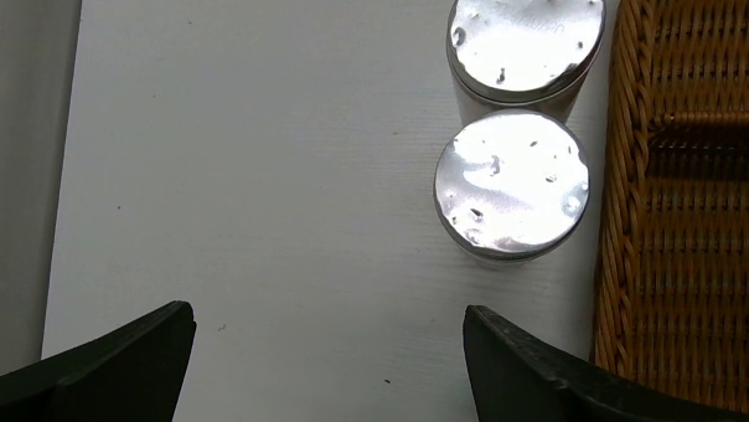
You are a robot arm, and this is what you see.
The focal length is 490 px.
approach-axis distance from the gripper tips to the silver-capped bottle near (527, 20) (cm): 11
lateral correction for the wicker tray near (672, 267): right
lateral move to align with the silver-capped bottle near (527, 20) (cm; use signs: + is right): 8
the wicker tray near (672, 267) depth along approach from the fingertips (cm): 10
